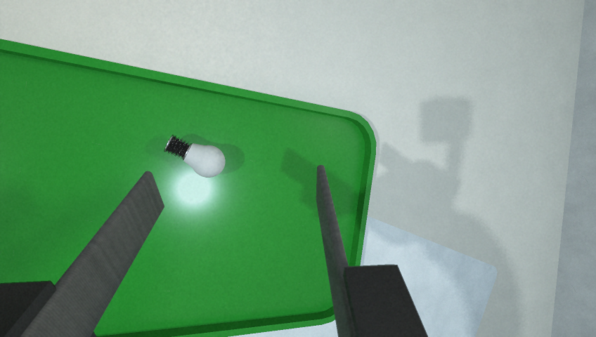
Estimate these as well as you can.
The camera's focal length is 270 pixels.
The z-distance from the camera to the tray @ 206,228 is 207 millimeters.
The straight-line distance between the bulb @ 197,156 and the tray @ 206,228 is 61 millimeters.
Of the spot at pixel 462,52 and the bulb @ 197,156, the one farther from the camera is the spot at pixel 462,52.
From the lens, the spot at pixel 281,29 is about 217 millimeters away.
